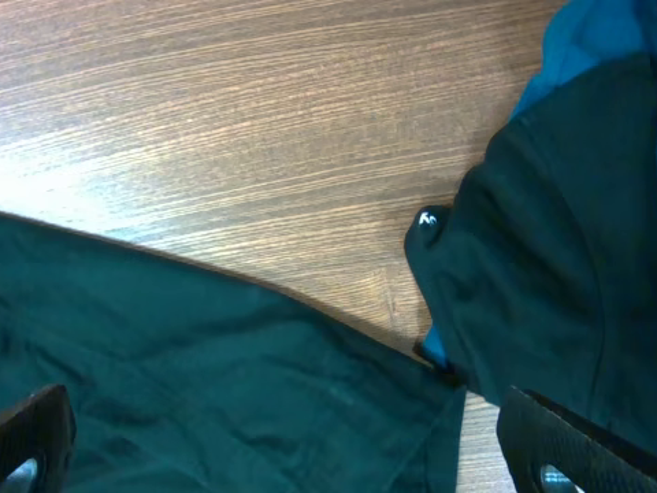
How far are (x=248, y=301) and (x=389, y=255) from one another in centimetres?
9.9

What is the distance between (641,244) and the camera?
0.906 feet

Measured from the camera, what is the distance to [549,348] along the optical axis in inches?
10.61

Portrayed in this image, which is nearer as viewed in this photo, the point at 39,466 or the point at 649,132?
the point at 39,466

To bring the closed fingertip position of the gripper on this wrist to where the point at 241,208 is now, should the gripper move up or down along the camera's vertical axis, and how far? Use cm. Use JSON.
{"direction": "up", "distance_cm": 6.0}

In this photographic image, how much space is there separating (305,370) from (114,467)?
0.492ft

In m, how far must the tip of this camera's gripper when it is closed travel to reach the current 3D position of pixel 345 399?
0.209

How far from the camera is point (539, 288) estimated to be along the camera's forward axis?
0.881 feet

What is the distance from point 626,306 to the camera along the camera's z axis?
0.275 meters

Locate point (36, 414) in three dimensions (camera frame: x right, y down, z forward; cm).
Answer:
(-5.3, 3.1, 7.7)

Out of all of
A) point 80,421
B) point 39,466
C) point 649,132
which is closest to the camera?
point 39,466

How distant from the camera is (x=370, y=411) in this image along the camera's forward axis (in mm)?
291

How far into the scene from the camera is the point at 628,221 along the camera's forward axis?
0.276 metres

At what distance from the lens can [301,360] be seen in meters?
0.295

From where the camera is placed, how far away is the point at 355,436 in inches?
11.45

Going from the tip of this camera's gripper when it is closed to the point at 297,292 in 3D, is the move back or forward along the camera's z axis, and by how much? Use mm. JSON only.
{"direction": "forward", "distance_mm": 204}

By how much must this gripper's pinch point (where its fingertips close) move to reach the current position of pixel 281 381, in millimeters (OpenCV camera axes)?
(-25, 55, 200)

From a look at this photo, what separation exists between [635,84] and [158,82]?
1.000 feet

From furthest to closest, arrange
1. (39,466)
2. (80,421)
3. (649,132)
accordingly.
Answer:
(80,421) → (649,132) → (39,466)

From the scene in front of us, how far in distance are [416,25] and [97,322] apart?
0.300 metres

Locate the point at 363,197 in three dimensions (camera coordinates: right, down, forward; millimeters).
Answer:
(23, -33, 300)

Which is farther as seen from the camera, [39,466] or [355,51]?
[355,51]

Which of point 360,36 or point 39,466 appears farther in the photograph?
point 360,36

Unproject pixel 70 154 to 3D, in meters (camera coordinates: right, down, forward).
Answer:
(-0.186, -0.067, 0.306)

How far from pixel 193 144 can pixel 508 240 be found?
214mm

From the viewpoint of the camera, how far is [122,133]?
30.5 centimetres

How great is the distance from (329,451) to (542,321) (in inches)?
6.13
